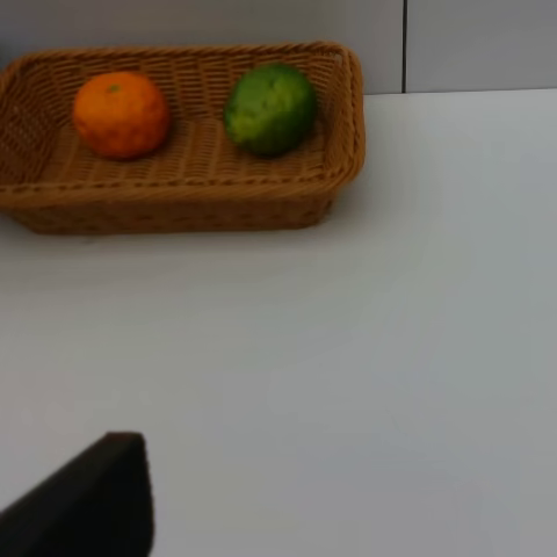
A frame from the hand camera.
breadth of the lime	3in
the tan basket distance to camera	19in
